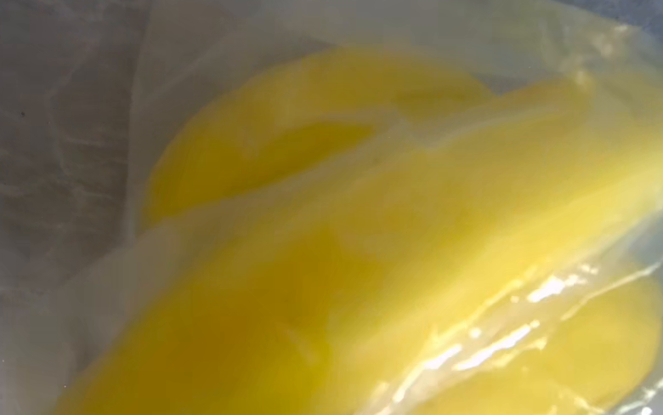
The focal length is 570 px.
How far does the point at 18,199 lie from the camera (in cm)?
12.5

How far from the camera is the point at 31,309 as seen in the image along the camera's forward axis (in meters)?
0.132

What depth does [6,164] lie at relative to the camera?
0.121 m

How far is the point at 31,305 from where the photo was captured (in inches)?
5.20

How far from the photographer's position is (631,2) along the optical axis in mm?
266

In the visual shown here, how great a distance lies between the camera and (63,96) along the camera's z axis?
0.125m
